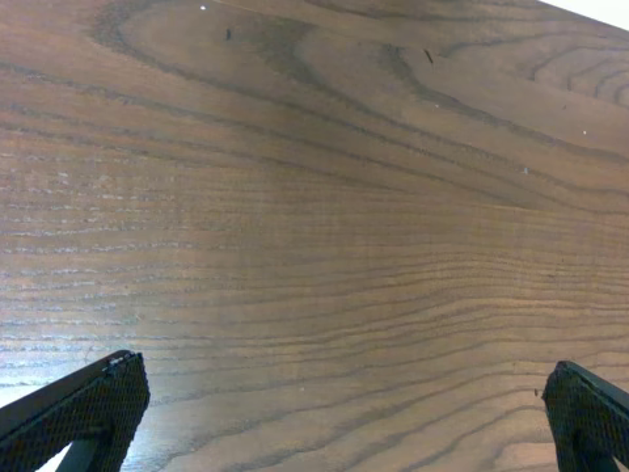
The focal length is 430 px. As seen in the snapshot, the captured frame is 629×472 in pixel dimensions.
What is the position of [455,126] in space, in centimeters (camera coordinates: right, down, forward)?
(10.1, -7.8, 29.7)

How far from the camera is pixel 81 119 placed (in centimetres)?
23.7

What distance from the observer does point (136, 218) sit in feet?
0.798

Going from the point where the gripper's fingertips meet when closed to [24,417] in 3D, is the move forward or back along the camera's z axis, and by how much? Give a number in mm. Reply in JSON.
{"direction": "back", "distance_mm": 22}

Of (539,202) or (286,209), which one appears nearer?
(286,209)

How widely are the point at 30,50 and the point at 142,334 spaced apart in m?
0.162

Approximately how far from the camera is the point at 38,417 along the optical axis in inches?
2.85

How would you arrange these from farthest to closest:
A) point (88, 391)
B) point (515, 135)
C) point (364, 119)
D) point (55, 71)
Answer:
point (515, 135) > point (364, 119) > point (55, 71) > point (88, 391)

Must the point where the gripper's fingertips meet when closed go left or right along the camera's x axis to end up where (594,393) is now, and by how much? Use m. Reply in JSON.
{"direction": "right", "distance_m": 0.045}

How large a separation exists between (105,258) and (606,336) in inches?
14.57

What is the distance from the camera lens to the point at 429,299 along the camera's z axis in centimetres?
29.0

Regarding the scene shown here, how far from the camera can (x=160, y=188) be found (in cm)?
24.7

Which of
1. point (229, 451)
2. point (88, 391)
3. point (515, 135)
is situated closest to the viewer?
point (88, 391)

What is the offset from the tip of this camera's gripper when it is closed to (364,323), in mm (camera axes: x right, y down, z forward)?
(27, 22, 182)

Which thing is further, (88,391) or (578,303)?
(578,303)

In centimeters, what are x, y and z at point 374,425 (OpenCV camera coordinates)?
(4.0, 12.5, 27.8)

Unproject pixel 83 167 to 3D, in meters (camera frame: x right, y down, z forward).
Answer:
(-0.124, -0.037, 0.237)

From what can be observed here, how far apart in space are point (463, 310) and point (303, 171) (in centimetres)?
14.9

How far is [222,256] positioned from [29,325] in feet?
0.338

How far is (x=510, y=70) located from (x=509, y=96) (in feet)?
0.066

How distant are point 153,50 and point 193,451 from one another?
0.231 metres

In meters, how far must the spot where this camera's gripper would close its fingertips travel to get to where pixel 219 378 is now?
0.177

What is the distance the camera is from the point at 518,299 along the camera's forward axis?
0.309 m

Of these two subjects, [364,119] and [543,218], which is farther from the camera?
[543,218]

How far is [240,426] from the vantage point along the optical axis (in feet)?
0.839

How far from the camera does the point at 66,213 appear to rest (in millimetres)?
234

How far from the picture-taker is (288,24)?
0.875 ft
